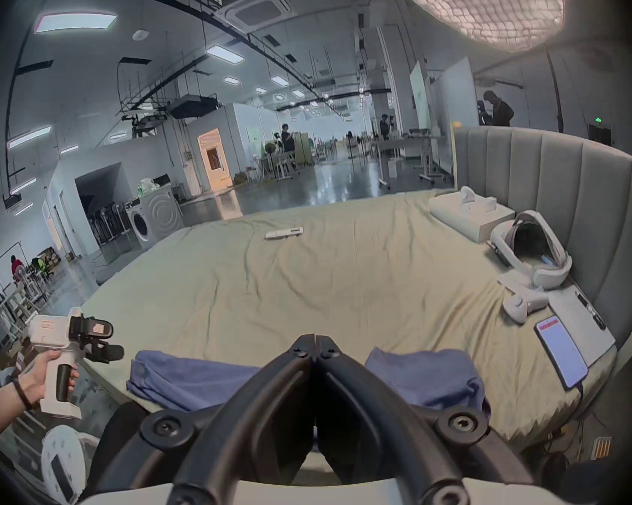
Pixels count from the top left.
Q1. Depth reading at the bed at pixel (x=341, y=290)? Measure in m. A rough figure will do. Leave out the unit.
A1. 0.5

Q2. Okay, the surface at (x=160, y=177) versus the surface at (x=460, y=99): which one's closer to the camera?
A2. surface at (x=460, y=99)

Q3. Let me know the depth of the surface at (x=317, y=85). Measure in m. A rough figure will do. Leave out the unit.
A3. 5.9

Q4. Need to know if the surface at (x=170, y=204) is further from the camera than the surface at (x=153, y=127).
A4. no

Q5. Is the surface at (x=376, y=317) or the surface at (x=186, y=92) the nearer one?
A5. surface at (x=376, y=317)

Q6. Judging from the image, how far is the surface at (x=170, y=204) from the bed at pixel (x=341, y=290)? Measure in m. A rough figure will do. Leave out the unit.
A6. 3.0

Q7. Not the pixel distance, the real one: how far is the surface at (x=153, y=127) from the surface at (x=160, y=177)? Measure in m. A rough figure will do. Leave out the unit.
A7. 2.0

